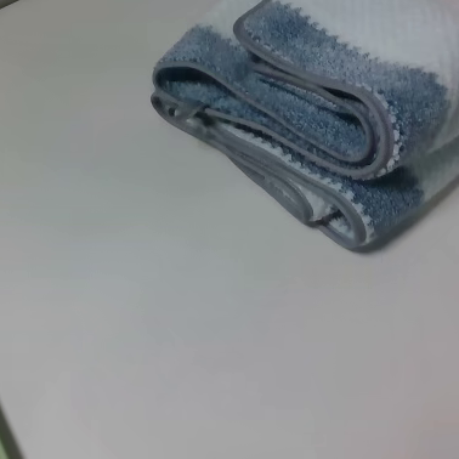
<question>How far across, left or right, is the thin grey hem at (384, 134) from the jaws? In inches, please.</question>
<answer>The lateral move that lines the hand up with the thin grey hem at (384, 134) is 5.0 inches right.</answer>
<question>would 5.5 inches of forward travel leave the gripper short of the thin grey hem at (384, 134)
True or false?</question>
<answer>true</answer>
